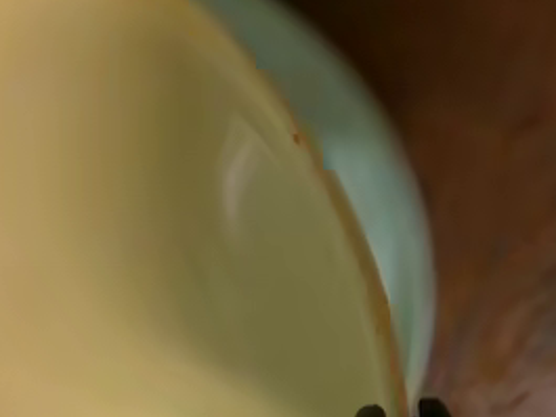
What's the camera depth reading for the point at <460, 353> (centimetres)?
19.0
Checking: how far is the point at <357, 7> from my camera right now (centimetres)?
19.0
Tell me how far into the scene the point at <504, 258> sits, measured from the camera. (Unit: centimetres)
18.2
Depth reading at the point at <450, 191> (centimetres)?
18.6
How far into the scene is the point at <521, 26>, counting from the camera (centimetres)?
17.4
